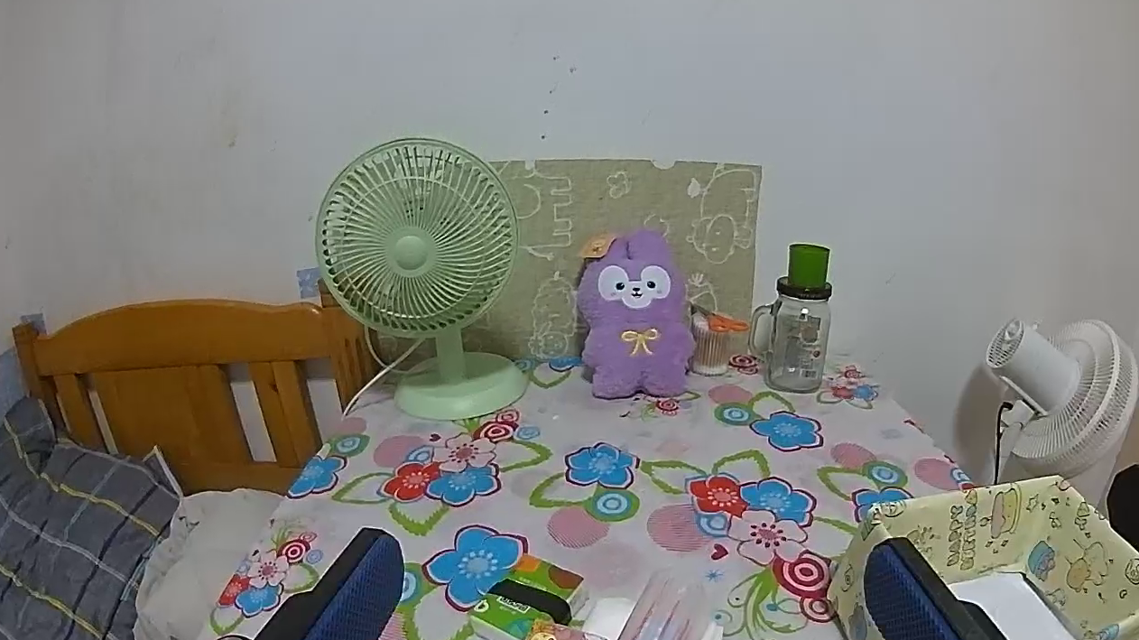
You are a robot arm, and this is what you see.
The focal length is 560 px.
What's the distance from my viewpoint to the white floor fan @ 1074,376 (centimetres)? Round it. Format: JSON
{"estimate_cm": 69}

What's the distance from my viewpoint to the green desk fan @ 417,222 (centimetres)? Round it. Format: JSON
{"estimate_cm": 50}

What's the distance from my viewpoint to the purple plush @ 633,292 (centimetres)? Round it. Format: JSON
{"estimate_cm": 69}

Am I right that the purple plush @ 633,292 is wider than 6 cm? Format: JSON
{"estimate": true}

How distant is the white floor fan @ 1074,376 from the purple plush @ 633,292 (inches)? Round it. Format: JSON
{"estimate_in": 28}

